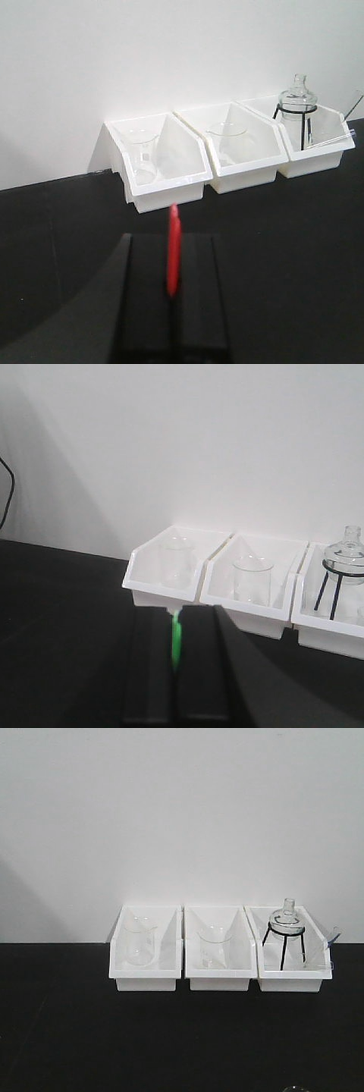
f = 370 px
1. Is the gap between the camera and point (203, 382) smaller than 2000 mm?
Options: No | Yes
Yes
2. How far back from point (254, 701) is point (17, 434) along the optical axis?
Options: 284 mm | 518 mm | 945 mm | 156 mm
945 mm
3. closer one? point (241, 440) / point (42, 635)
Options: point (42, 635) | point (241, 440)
point (42, 635)
